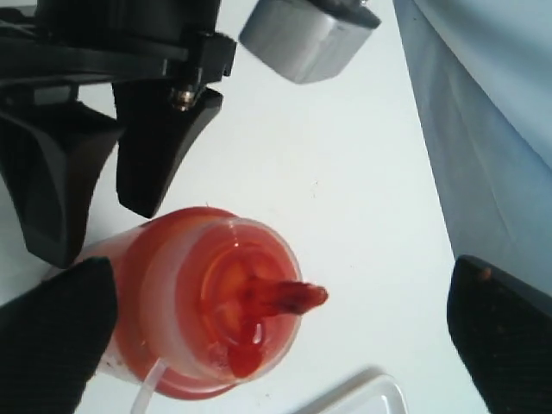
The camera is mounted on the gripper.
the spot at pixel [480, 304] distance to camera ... 10 cm.
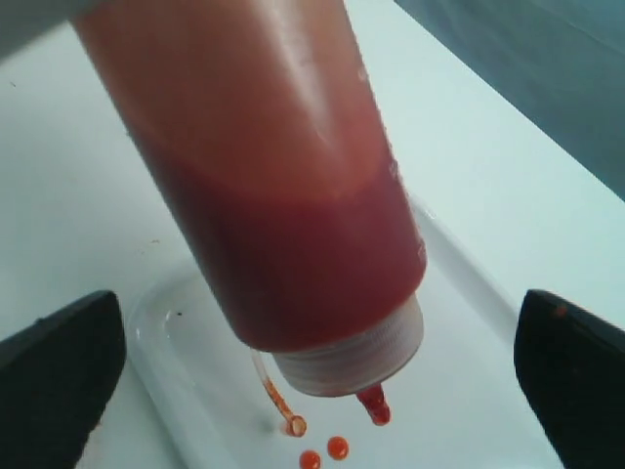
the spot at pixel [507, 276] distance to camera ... 32 cm.
